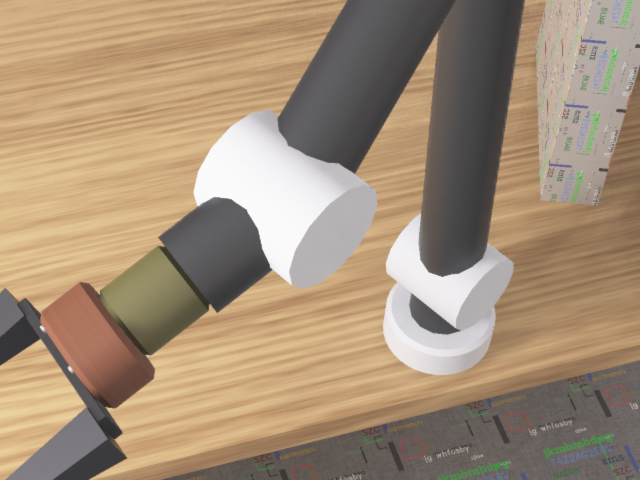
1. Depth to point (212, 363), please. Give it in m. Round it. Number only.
1.3
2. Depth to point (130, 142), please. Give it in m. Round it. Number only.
1.5
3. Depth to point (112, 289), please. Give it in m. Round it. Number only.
0.9
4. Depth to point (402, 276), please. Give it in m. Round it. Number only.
1.3
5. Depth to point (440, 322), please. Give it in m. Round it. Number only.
1.3
